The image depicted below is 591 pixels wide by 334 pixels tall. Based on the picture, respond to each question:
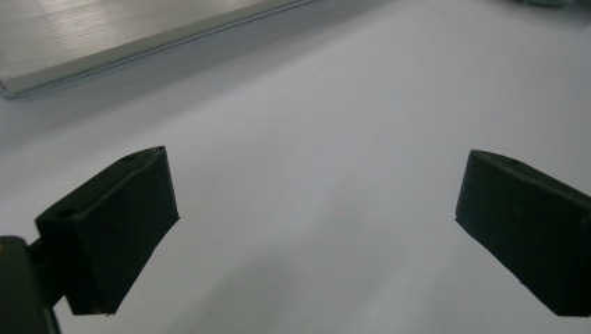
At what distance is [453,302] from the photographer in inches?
5.65

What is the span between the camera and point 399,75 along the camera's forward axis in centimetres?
25.3

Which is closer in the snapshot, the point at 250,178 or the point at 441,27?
the point at 250,178

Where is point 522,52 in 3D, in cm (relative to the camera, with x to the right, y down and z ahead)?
(22.6, -11.5, 30.0)

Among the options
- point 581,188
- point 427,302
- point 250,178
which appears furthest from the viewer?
point 581,188

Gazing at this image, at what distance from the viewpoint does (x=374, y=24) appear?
0.302 metres

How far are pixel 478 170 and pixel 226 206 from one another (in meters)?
0.119

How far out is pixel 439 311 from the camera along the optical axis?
0.461 ft

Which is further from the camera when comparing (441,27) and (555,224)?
(441,27)

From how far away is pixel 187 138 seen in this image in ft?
0.616

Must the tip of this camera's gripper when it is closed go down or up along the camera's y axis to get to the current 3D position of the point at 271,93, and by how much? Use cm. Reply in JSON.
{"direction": "up", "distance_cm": 5.6}

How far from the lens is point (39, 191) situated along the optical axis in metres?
0.156

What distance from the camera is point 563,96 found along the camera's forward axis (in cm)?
26.1

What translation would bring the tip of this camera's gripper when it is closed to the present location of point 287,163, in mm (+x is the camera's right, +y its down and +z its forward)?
(-15, -4, 72)

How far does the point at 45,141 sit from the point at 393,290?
8.21 inches

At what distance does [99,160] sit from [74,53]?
89mm

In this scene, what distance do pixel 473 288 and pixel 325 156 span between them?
10.5 cm

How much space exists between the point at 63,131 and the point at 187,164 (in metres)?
0.080

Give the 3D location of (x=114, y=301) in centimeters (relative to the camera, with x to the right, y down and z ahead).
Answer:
(-4.1, 3.0, 6.8)

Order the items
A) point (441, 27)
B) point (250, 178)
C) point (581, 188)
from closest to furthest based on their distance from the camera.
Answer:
point (250, 178), point (581, 188), point (441, 27)

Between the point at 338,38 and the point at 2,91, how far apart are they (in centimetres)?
25.1

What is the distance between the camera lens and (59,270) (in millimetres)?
60

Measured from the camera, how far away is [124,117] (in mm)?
192

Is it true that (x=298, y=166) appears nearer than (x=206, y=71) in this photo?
Yes

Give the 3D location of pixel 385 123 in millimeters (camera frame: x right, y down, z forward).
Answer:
(64, -31, 215)

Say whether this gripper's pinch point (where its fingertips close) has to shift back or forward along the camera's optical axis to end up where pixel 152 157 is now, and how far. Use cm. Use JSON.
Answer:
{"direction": "back", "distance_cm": 2.8}

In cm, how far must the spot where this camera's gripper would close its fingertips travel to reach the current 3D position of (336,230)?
5.9
